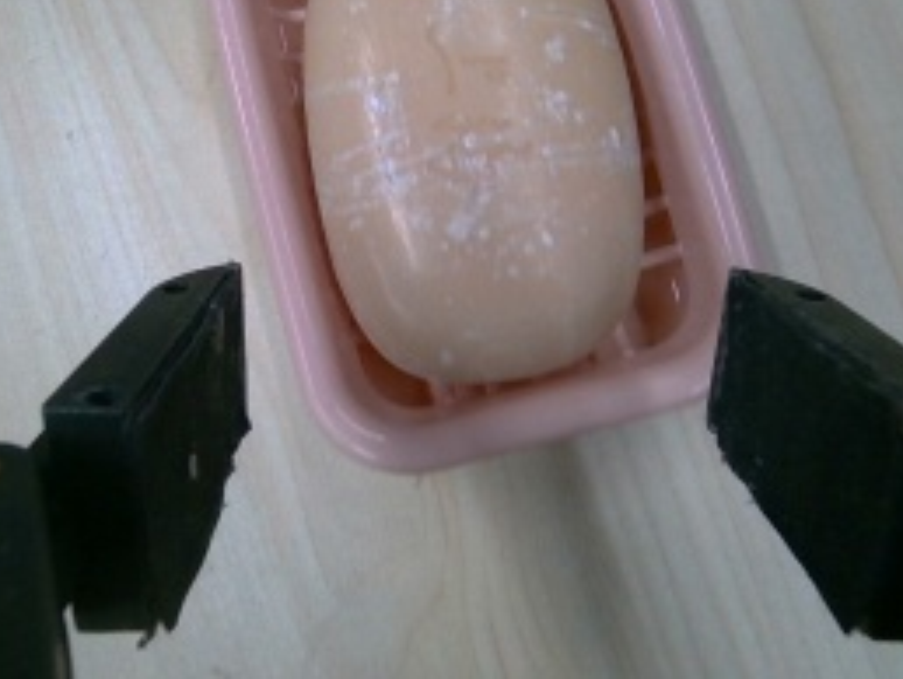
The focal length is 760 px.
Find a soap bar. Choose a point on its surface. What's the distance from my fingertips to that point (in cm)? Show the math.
Where the fingertips would meet: at (465, 302), depth ≈ 11.2 cm
Soap bar: at (474, 159), depth ≈ 12.5 cm
Forward = object depth - fingertip depth = 12.5 - 11.2 = 1.3 cm
Right of the fingertips ≈ 0.3 cm
Down from the fingertips ≈ -2.3 cm
Total distance = √(forward² + right² + down²) = √(1.3² + 0.3² + (-2.3)²) = 2.7 cm
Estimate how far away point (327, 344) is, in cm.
13.6
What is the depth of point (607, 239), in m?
0.127
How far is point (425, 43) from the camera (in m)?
0.128
